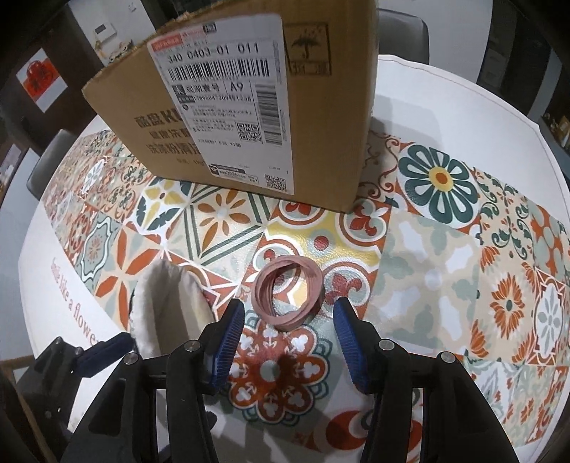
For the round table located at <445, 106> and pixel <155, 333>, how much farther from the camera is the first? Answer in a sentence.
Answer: With pixel <155, 333> set to zero depth, the round table located at <445, 106> sits at 10.4 centimetres.
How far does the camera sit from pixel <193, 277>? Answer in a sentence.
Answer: The camera sees pixel <193, 277> at a depth of 15.4 centimetres.
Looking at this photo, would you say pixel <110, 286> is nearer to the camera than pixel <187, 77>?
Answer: No.
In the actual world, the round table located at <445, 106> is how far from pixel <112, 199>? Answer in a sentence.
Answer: The round table located at <445, 106> and pixel <112, 199> are 48.8 centimetres apart.
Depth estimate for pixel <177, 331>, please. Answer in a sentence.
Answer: Looking through the camera, pixel <177, 331> is about 12.6 centimetres away.
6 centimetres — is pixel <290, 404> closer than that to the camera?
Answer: No.
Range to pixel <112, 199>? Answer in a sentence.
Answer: The camera is separated from pixel <112, 199> by 23.3 centimetres.
